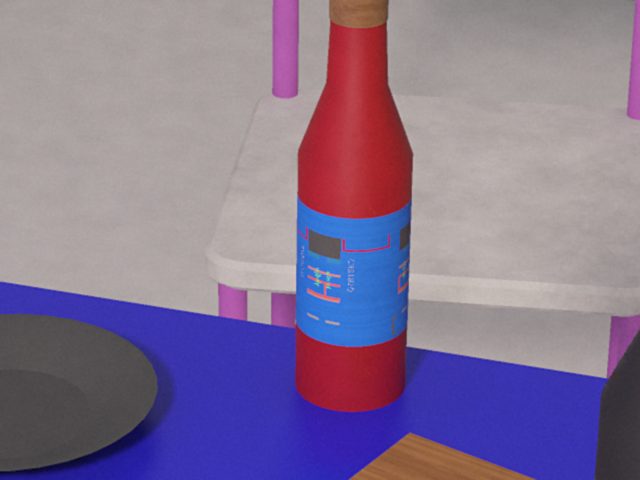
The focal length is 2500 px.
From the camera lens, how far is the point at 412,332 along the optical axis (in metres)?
3.173

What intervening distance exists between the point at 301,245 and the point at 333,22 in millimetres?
124

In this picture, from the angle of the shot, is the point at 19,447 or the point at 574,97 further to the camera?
the point at 574,97

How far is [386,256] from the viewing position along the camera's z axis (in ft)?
4.253

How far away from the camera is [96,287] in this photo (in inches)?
128.65

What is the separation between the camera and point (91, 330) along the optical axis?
4.496 ft

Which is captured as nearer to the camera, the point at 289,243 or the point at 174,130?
the point at 289,243

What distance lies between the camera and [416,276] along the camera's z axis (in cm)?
233.0

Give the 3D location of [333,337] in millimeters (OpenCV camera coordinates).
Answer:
(7, 51, 1315)

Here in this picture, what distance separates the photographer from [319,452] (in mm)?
1297

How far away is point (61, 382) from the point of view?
1.349 meters

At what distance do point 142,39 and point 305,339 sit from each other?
2.727 meters

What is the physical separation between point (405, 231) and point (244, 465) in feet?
0.483

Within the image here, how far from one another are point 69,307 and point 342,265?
209 millimetres

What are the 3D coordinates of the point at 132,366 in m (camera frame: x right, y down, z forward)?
(-0.100, 0.068, 1.340)

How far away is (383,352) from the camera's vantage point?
4.339ft
